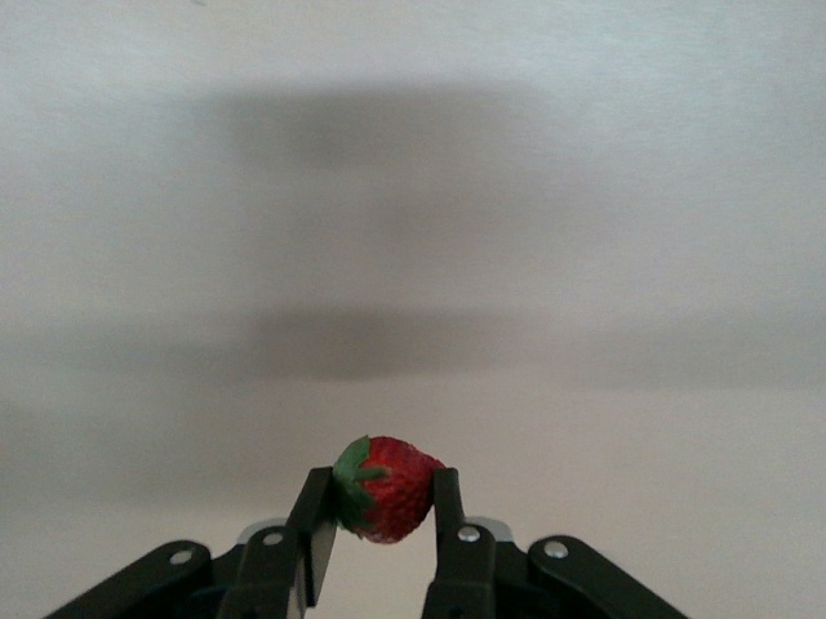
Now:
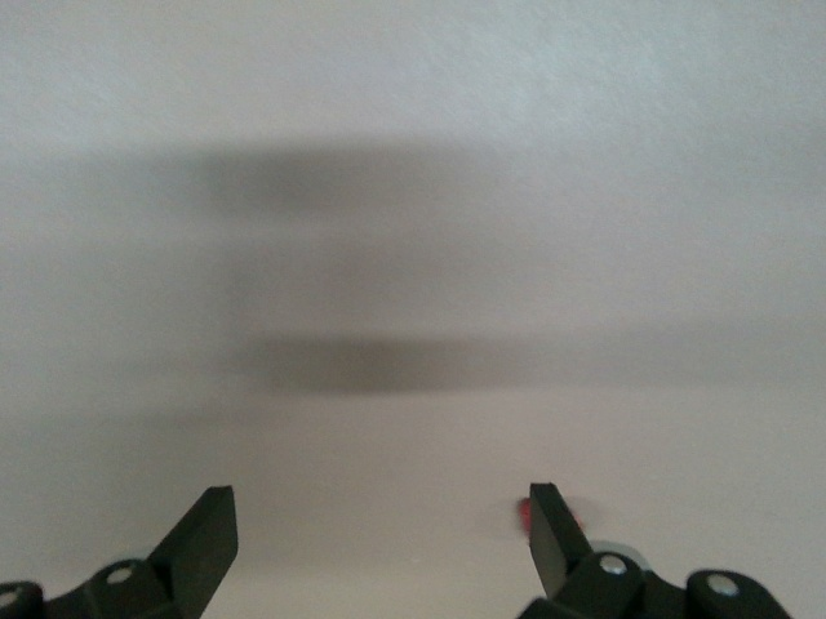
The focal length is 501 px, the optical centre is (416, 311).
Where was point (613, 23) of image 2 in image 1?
[661, 112]
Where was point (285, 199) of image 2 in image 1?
[323, 267]
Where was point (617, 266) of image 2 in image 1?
[650, 344]
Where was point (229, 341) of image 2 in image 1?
[266, 390]
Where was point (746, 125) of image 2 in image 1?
[797, 215]
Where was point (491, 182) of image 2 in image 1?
[525, 260]
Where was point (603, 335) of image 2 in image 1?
[631, 407]
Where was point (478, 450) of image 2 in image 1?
[501, 501]
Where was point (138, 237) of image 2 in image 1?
[184, 295]
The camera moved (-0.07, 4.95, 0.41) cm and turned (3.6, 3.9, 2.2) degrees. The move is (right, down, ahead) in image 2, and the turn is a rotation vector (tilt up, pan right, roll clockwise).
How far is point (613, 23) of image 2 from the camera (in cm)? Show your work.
In image 1: (661, 112)
Lens distortion: small
Without the rotation = (661, 112) rotated by (-3.6, -3.9, -2.2) degrees = (608, 145)
Parallax in y = 145 - 23 = 122 px
Pixels from centre = 145 - 311 = -166 px
Depth = (focal length * move down - pixels from centre * move ahead) / parallax = (501 * 4.95 - (-166) * 0.41) / 122 = (2479.95 - (-68.06)) / 122 = 2548.01 / 122 = 20.9 cm
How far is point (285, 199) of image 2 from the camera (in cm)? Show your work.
In image 1: (323, 267)
Lens distortion: small
Without the rotation = (323, 267) rotated by (-3.6, -3.9, -2.2) degrees = (287, 302)
Parallax in y = 302 - 199 = 103 px
Pixels from centre = 302 - 311 = -9 px
Depth = (focal length * move down - pixels from centre * move ahead) / parallax = (501 * 4.95 - (-9) * 0.41) / 103 = (2479.95 - (-3.69)) / 103 = 2483.64 / 103 = 24.1 cm
